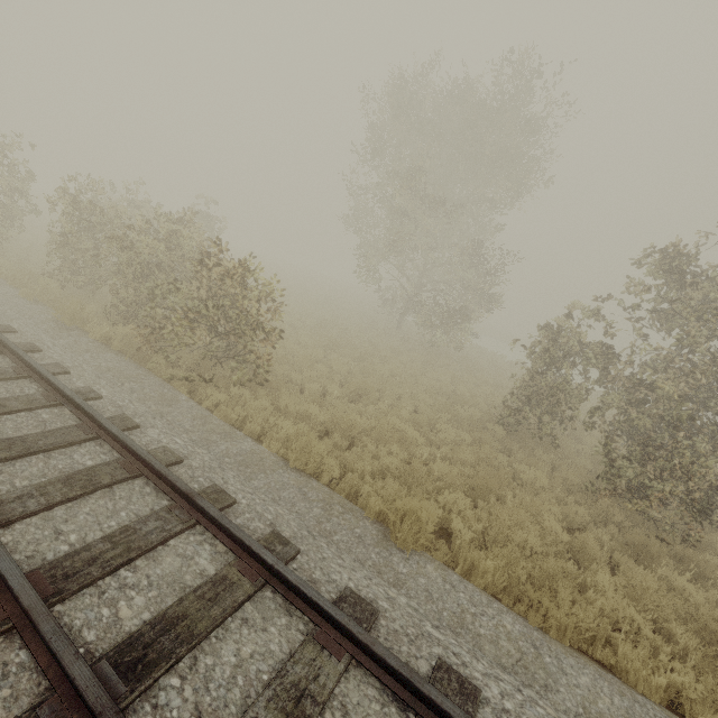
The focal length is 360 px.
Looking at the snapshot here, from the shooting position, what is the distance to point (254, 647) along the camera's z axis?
2977 mm

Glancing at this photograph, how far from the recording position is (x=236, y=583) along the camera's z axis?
340 cm

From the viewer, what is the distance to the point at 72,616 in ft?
9.23

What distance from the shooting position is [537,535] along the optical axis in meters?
6.48

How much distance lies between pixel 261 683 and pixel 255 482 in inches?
103

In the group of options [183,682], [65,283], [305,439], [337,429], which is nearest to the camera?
[183,682]

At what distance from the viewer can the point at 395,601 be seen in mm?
3832

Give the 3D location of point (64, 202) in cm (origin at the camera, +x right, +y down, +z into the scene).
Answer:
(-832, -442, 1014)

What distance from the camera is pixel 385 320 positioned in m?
28.1

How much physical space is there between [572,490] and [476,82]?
60.2ft

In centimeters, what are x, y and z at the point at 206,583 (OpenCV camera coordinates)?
(-140, 208, 331)

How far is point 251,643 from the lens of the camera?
300cm

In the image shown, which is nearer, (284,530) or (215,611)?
(215,611)

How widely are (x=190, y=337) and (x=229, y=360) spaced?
6.94 ft

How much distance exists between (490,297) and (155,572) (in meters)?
18.7

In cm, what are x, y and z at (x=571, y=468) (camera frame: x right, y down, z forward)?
(570, 293, 963)

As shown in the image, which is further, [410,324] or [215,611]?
[410,324]

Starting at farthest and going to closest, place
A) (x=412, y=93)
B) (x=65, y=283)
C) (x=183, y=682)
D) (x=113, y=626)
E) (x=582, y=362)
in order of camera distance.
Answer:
(x=412, y=93) > (x=65, y=283) > (x=582, y=362) > (x=113, y=626) > (x=183, y=682)

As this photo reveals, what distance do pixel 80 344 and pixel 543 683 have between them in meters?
9.57

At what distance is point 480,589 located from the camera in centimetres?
467

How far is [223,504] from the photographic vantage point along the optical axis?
431cm

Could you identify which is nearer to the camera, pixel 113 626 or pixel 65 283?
pixel 113 626
